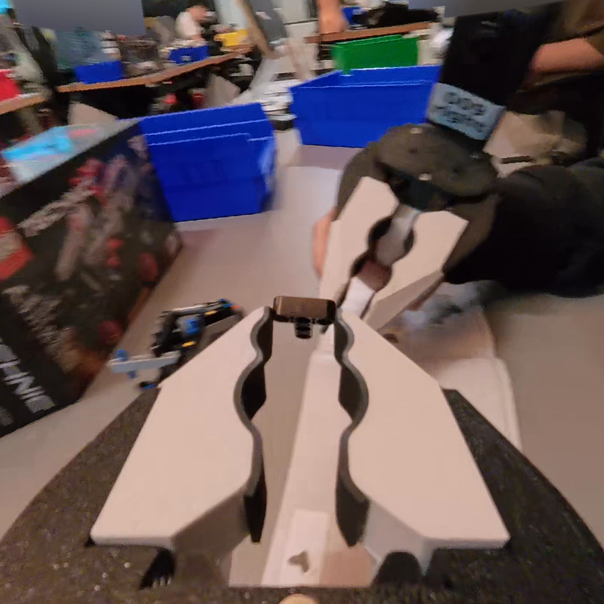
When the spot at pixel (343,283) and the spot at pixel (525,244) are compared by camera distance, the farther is the spot at pixel (525,244).
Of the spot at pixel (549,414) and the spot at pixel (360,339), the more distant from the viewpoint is the spot at pixel (549,414).
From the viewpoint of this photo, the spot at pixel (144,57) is 314.7 cm away.
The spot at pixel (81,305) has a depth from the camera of 30.4 cm.
